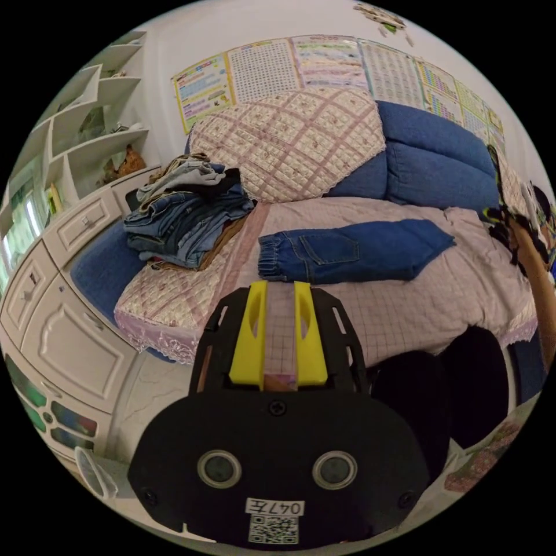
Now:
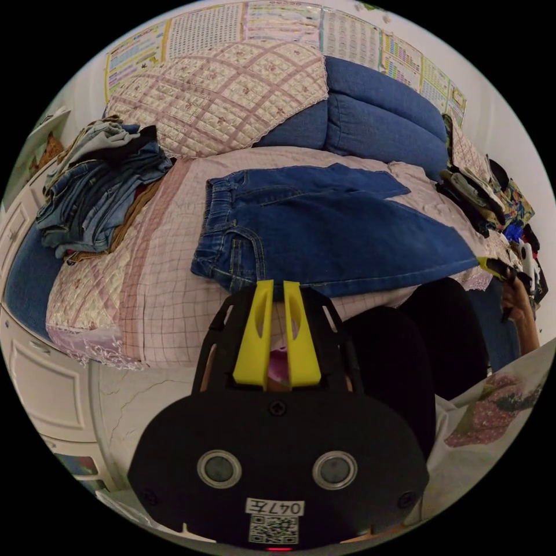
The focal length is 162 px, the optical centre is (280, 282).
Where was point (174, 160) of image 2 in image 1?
[255, 202]
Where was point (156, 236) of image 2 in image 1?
[245, 268]
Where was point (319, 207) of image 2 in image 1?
[378, 262]
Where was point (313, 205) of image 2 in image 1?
[373, 261]
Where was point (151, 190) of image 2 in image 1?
[236, 226]
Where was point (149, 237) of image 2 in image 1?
[239, 268]
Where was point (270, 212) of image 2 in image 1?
[339, 265]
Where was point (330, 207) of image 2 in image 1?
[387, 263]
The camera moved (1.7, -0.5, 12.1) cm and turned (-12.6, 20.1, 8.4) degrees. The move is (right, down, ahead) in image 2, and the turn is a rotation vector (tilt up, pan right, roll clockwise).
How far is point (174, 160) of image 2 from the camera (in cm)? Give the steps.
Same point in image 1: (255, 202)
Lens distortion: too large to triangulate
Depth by eye ~ 65.0 cm
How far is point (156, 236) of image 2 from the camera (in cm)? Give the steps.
Same point in image 1: (245, 268)
Lens distortion: too large to triangulate
Depth by eye ~ 38.3 cm
